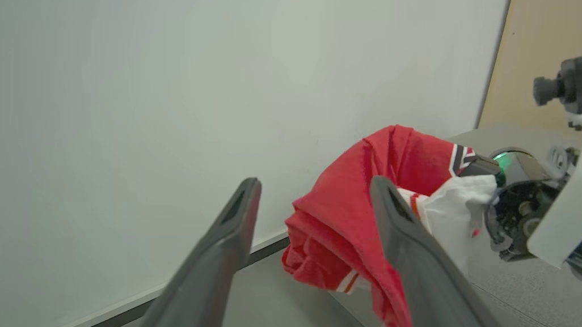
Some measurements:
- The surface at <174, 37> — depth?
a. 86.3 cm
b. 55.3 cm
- b
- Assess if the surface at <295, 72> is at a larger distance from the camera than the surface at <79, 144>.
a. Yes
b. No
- a
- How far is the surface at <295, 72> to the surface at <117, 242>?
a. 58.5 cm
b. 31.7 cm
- a
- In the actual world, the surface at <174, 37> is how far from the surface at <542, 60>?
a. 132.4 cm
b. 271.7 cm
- a
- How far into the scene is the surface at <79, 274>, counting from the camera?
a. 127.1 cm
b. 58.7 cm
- b
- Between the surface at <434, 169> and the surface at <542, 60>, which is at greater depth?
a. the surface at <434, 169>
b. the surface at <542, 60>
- b
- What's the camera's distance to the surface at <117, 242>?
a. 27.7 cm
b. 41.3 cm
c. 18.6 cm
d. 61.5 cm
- d
